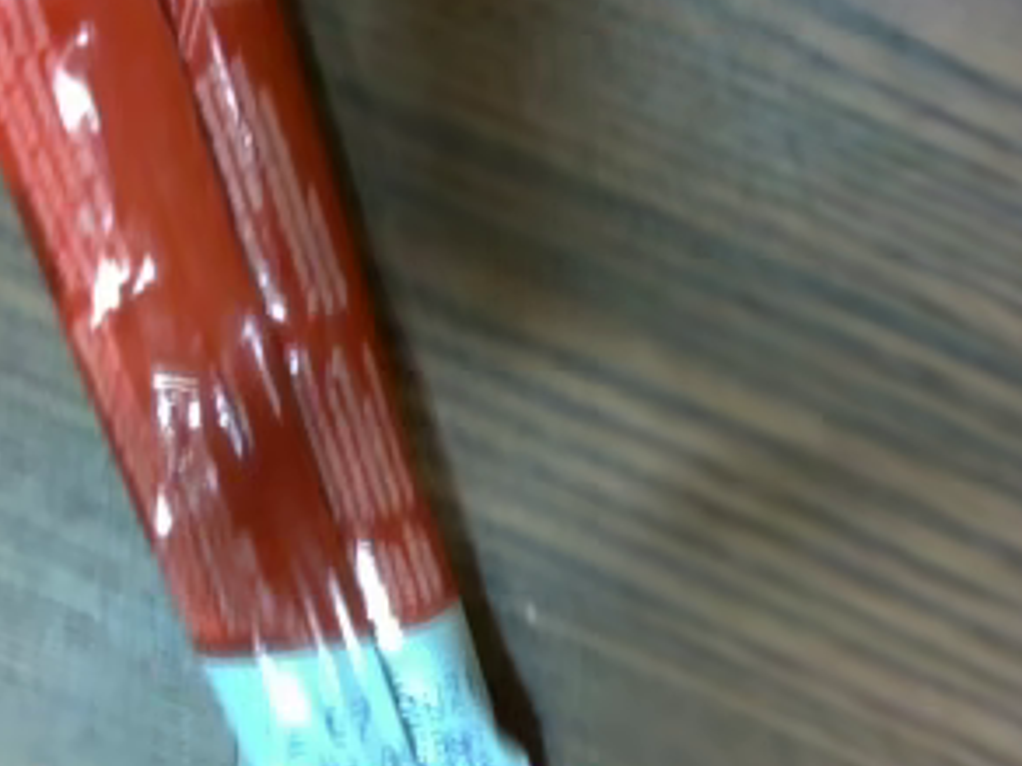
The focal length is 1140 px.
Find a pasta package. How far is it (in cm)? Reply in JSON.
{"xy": [113, 26], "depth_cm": 9.3}
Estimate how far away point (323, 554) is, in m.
0.111
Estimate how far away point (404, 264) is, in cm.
11.0
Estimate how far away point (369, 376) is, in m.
0.107
